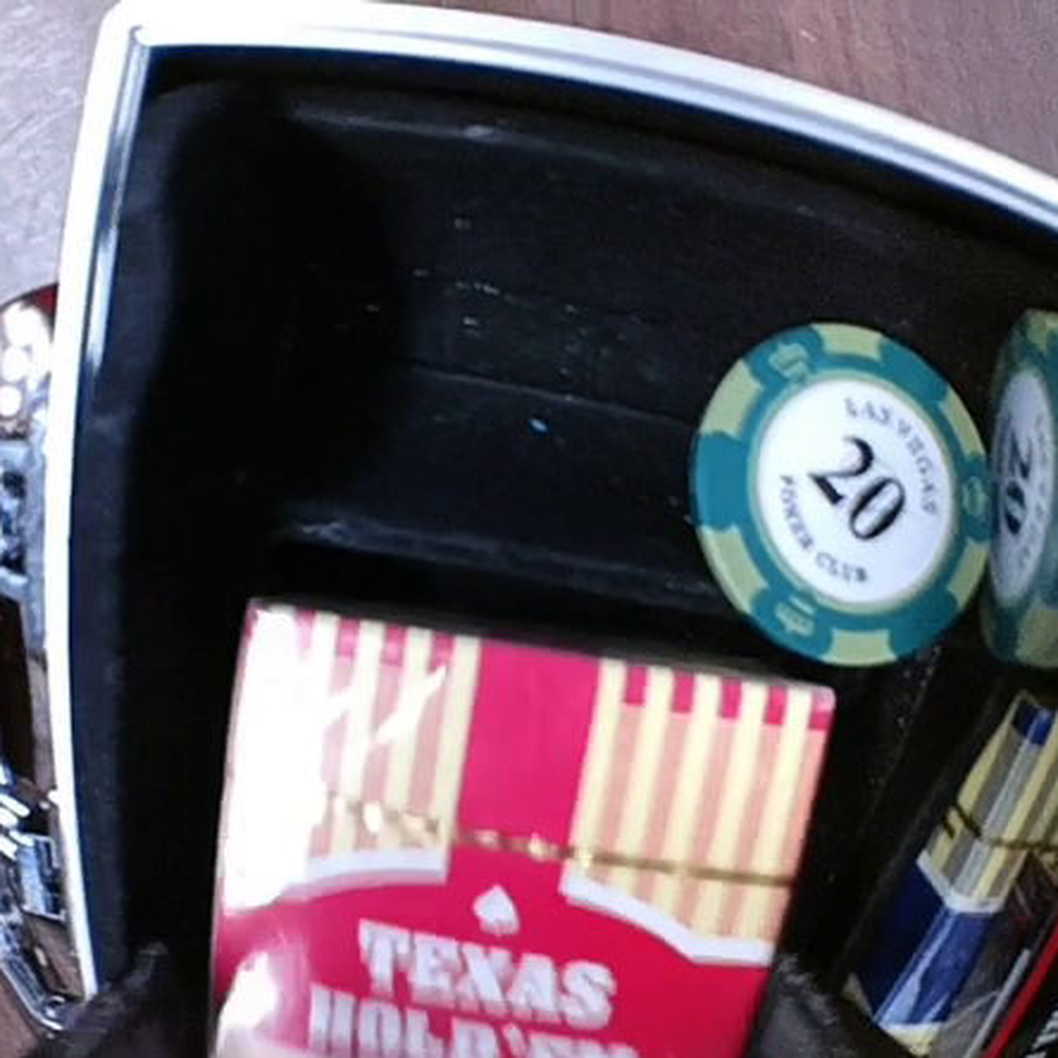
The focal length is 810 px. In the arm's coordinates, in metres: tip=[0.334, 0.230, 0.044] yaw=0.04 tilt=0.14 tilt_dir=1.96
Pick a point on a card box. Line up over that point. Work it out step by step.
Card box: at (508, 885)
Where the gripper would land: (460, 999)
Gap right in the picture ≈ 0.005 m
Gap up in the picture ≈ 0.028 m
Picture right, in the arm's axes = (cos(yaw), sin(yaw)) = (cos(0.04), sin(0.04)) = (0.999, 0.040)
Picture up, in the arm's axes = (-sin(yaw), cos(yaw)) = (-0.040, 0.999)
Move = gap right × picture right + gap up × picture up = 0.005 × (0.999, 0.040) + 0.028 × (-0.040, 0.999) = (0.004, 0.028) m
Target = tip + move = (0.334, 0.230) + (0.004, 0.028) = (0.338, 0.258) m
Length of the move = √(0.004² + 0.028²) = 0.028 m
Already lined up (within 0.02 m)? 0.028 ≥ 0.02, so no
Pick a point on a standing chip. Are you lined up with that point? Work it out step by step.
Standing chip: at (842, 489)
Where the gripper would land: (460, 999)
Gap right in the picture ≈ 0.044 m
Gap up in the picture ≈ 0.062 m
Picture right, in the arm's axes = (cos(yaw), sin(yaw)) = (cos(0.04), sin(0.04)) = (0.999, 0.040)
Picture up, in the arm's axes = (-sin(yaw), cos(yaw)) = (-0.040, 0.999)
Move = gap right × picture right + gap up × picture up = 0.044 × (0.999, 0.040) + 0.062 × (-0.040, 0.999) = (0.041, 0.064) m
Target = tip + move = (0.334, 0.230) + (0.041, 0.064) = (0.375, 0.294) m
Length of the move = √(0.041² + 0.064²) = 0.076 m
Lined up (within 0.02 m)? 0.076 ≥ 0.02, so no
